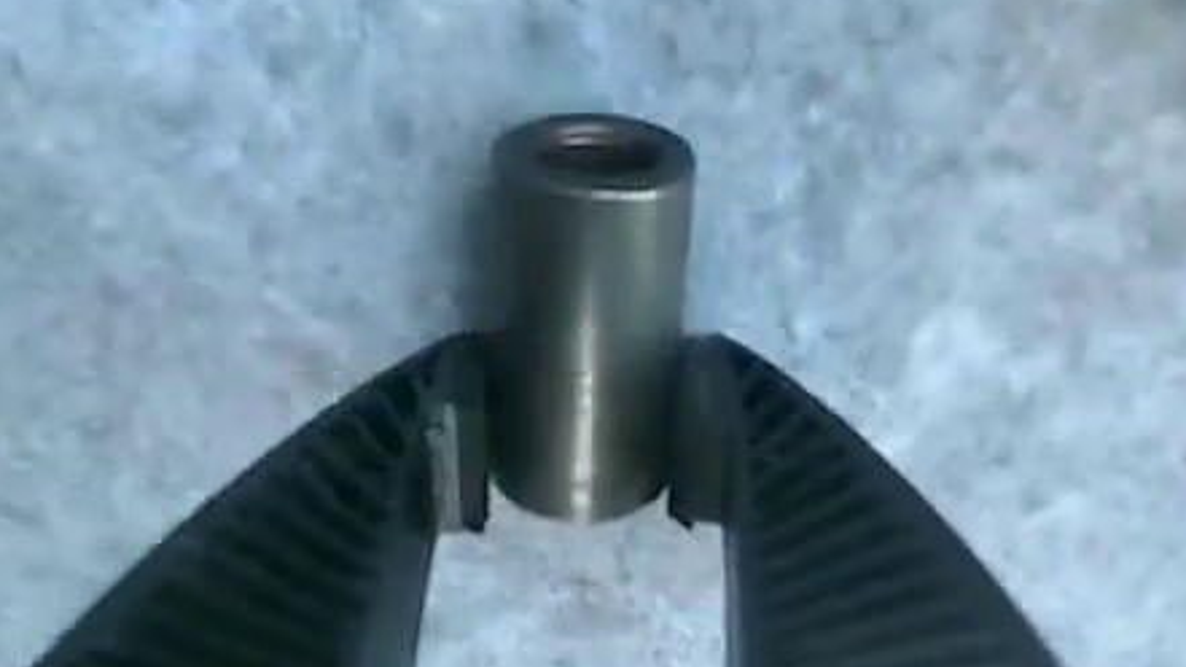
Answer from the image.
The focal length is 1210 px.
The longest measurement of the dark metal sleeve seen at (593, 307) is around 3.7 centimetres.
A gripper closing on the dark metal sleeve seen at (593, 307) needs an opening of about 1.6 centimetres.
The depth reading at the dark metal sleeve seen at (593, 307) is 10.2 centimetres.
